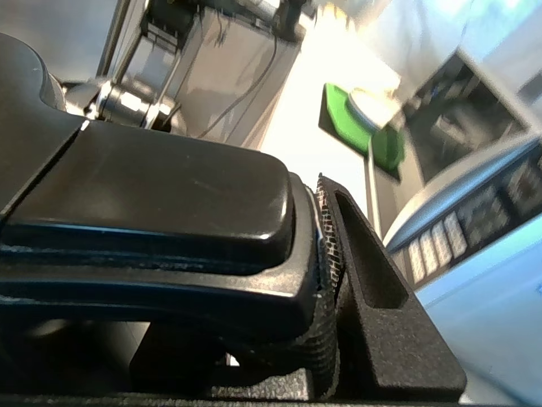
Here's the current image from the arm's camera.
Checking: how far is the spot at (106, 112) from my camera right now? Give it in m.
1.060 m
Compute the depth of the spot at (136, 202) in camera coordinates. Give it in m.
0.060 m
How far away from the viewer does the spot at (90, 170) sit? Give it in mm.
63 mm
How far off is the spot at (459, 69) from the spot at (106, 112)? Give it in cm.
91.6 cm
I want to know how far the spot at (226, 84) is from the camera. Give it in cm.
145.2 cm
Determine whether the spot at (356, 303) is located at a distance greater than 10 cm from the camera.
no
